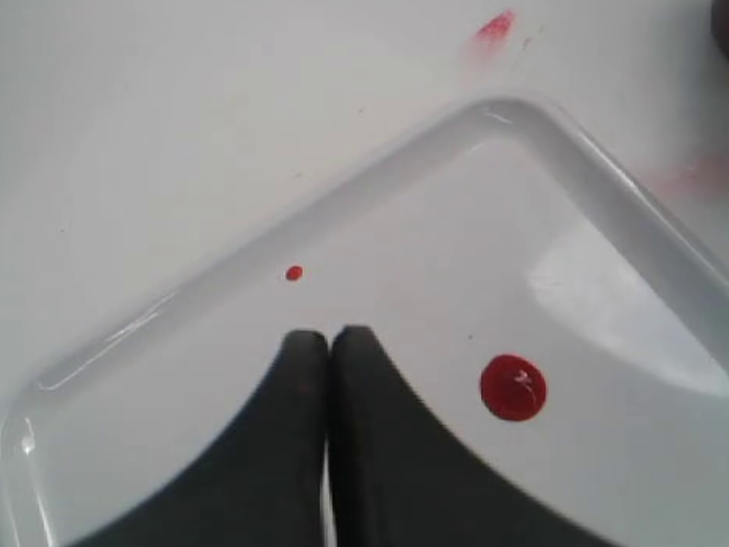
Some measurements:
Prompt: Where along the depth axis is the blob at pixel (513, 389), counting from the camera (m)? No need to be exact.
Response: 0.27

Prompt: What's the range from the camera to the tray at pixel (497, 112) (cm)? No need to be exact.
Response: 31

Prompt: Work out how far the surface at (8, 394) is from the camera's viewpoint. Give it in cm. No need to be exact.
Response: 31

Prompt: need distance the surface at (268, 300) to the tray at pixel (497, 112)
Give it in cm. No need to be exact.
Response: 12

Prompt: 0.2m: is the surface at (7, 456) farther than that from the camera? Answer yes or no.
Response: yes

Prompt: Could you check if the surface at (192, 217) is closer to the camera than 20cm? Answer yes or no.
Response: no

